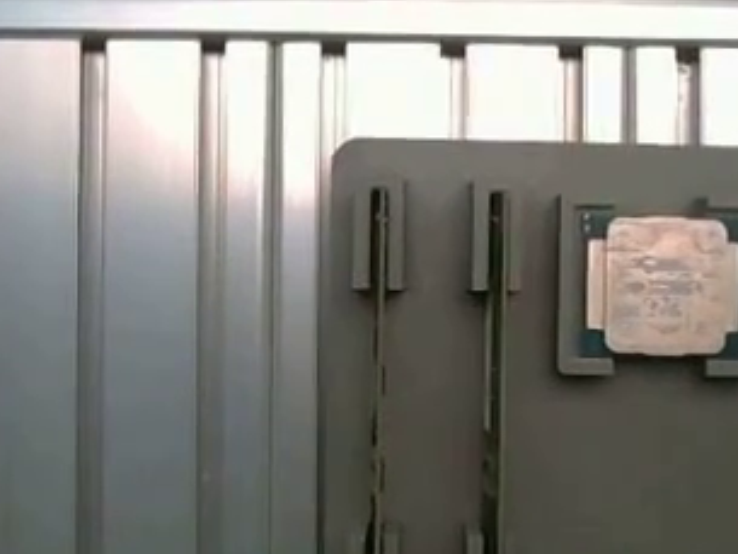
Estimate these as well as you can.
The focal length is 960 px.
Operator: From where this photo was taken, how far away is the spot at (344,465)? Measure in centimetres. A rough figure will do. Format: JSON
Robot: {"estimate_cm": 31}
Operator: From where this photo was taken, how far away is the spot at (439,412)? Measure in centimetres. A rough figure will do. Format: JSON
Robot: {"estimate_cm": 31}
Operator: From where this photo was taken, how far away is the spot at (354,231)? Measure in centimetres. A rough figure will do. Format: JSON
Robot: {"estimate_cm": 29}
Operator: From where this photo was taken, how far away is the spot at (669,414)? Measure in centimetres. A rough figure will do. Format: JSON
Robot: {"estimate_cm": 30}
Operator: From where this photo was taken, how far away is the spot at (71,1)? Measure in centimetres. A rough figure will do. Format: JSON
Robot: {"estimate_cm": 33}
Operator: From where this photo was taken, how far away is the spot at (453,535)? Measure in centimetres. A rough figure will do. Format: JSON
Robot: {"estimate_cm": 31}
